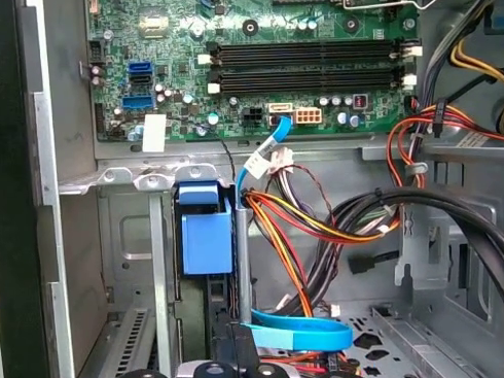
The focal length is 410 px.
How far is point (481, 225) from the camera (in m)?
0.225
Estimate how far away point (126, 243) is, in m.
0.332
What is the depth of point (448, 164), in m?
0.269
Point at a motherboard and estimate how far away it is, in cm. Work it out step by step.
Pixel: (223, 34)
Edges: (87, 37), (416, 37)
Size in pixels = 416 − 87 = 329 px
Real size ≈ 24.3 cm
Depth = focal length × real size ÷ size in pixels = 410 × 24.3 ÷ 329 = 30.3 cm
